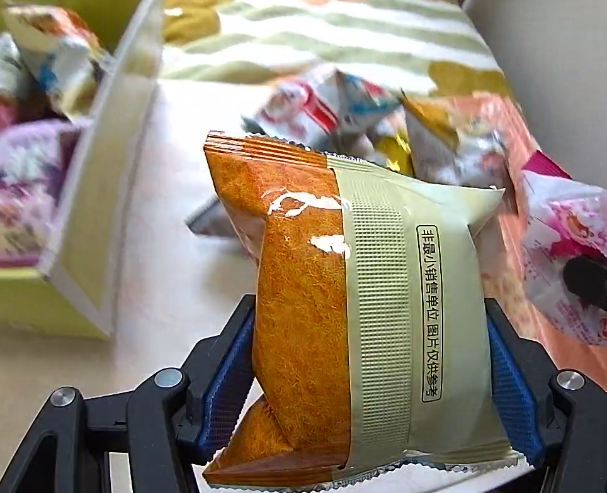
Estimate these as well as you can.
**So how far away from us is the surface at 541,104 in this picture?
Options: 150.6 cm | 52.8 cm | 89.2 cm**
89.2 cm

**Verify: the surface at 308,55 has smaller depth from the camera than the surface at 541,416.
Options: Yes | No**
No

**Determine whether the surface at 433,133 is positioned at a distance of less than 50 cm from the camera.
Options: No | Yes**
Yes

**What's the length of the vector from the surface at 541,104 to the surface at 541,416?
Options: 112.0 cm | 56.6 cm | 28.6 cm | 14.4 cm**
112.0 cm

**ok so the surface at 177,51 and the surface at 293,212, which one is further away from the camera in this shot
Options: the surface at 177,51 | the surface at 293,212**
the surface at 177,51

**How far from the camera would you say the surface at 403,387 is?
Options: 2.2 cm | 1.1 cm | 4.5 cm | 9.1 cm**
9.1 cm

**how far apart the surface at 177,51 and the surface at 403,387
Options: 129.4 cm | 214.6 cm | 78.0 cm**
78.0 cm

